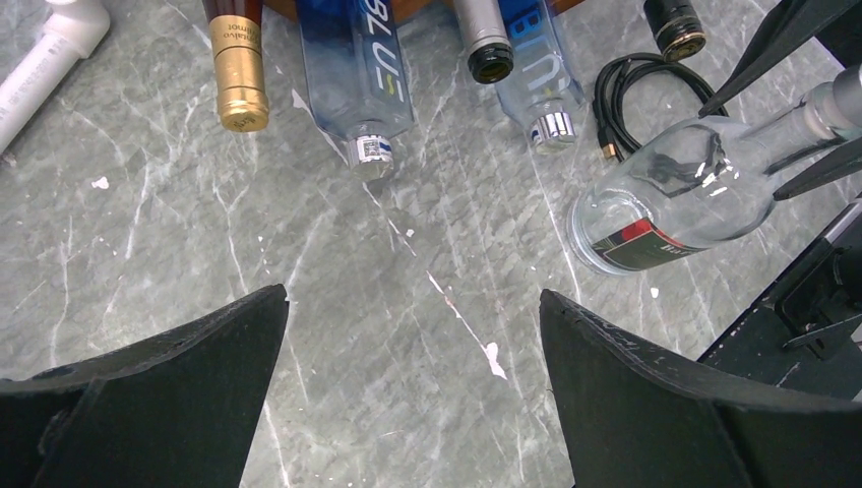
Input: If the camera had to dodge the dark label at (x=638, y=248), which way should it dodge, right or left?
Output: left
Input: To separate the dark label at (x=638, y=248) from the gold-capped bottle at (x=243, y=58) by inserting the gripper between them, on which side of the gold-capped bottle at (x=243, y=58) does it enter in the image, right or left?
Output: right
